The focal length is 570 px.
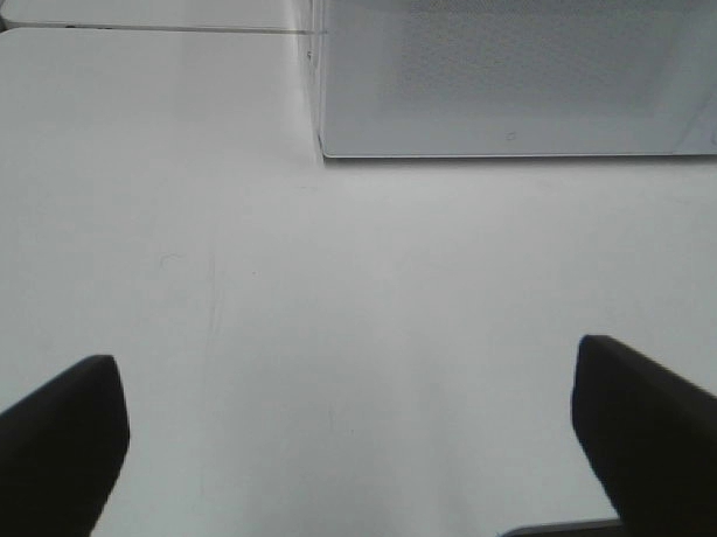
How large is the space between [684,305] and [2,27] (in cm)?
78.4

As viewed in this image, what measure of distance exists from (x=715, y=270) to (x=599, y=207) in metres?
0.11

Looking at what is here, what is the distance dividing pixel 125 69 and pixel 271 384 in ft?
1.37

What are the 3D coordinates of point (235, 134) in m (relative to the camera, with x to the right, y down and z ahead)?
(-0.124, -0.134, 0.574)

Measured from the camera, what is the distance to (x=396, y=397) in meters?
0.41

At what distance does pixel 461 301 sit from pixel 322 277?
11.5cm

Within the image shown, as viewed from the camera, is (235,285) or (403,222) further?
(403,222)

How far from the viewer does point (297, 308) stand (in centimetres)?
45.1

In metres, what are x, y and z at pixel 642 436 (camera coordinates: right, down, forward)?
(0.048, 0.028, 0.100)

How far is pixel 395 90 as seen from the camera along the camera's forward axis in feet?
1.61

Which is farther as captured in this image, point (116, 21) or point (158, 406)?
point (116, 21)

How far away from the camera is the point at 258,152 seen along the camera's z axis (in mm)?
559

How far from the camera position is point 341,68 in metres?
0.47

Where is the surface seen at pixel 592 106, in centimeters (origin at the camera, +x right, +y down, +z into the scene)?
(21.8, -15.1, 53.8)

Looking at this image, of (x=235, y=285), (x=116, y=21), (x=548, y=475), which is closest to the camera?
(x=548, y=475)

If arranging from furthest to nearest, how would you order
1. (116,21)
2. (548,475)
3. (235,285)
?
(116,21) > (235,285) > (548,475)

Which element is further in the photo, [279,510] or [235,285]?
[235,285]

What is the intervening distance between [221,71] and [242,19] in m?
0.12

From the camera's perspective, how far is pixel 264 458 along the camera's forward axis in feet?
1.24

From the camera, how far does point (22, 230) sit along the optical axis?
0.48 meters

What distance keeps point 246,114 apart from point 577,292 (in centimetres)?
36.4

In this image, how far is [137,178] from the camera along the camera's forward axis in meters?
0.53

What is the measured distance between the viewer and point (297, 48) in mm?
679
